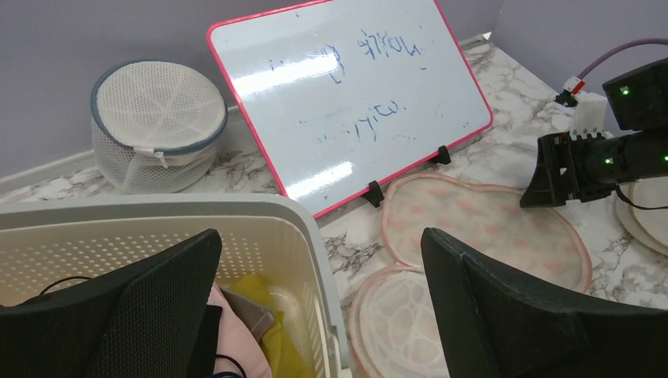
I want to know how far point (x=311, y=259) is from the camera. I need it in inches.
The depth is 11 inches.
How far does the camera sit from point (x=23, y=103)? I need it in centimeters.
45 centimeters.
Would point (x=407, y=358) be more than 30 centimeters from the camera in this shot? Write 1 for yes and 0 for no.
1
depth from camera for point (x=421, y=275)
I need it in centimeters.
Approximately 47 centimeters.
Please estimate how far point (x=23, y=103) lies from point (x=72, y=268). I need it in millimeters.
271 millimeters
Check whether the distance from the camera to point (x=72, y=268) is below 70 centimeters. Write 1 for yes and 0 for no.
1
